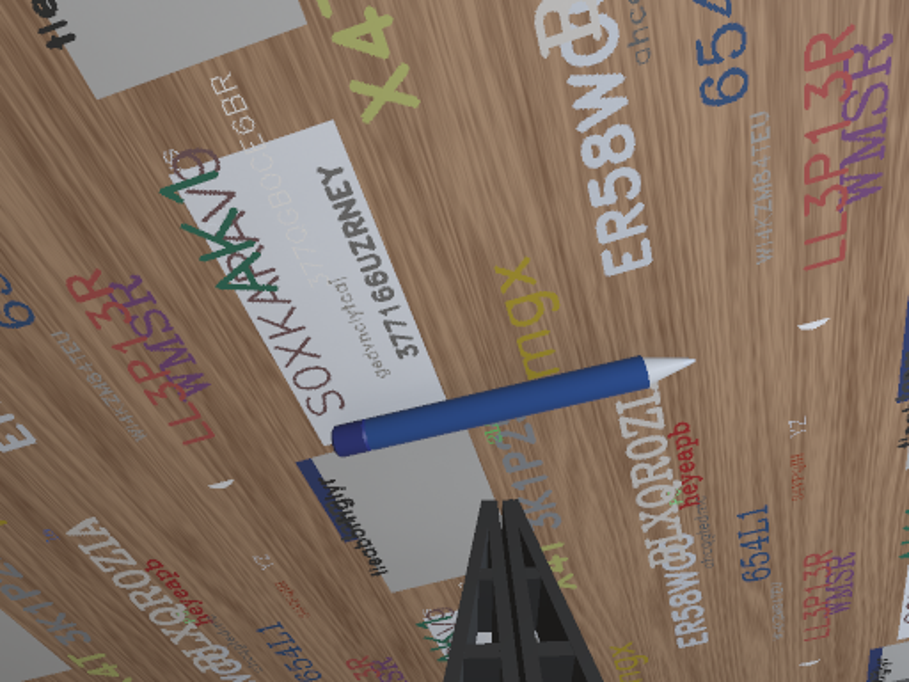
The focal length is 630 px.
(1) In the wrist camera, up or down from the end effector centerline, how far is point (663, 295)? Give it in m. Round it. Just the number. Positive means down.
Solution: -0.01
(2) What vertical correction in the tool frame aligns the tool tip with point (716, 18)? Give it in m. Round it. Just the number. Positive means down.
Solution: -0.08
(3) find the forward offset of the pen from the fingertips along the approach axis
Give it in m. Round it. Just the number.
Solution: 0.07
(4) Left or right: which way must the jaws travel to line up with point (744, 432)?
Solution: right
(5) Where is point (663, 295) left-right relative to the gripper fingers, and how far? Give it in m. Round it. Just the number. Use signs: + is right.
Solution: +0.05
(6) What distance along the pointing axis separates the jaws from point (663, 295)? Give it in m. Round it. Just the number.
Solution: 0.08
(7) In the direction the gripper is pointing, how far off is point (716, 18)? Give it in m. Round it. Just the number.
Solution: 0.07
